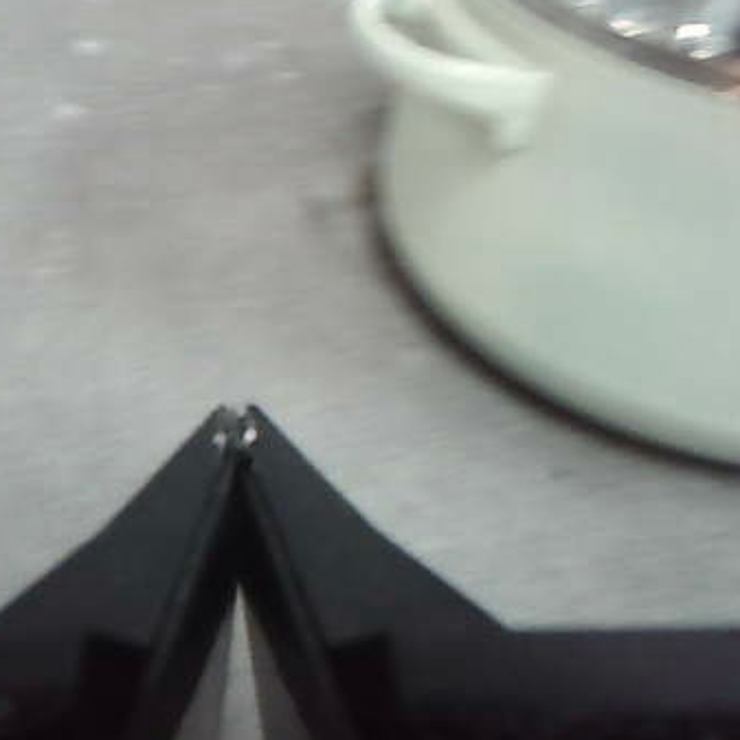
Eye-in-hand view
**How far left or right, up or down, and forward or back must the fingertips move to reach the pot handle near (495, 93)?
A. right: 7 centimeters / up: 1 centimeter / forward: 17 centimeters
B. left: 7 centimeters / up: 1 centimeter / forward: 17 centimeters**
A. right: 7 centimeters / up: 1 centimeter / forward: 17 centimeters

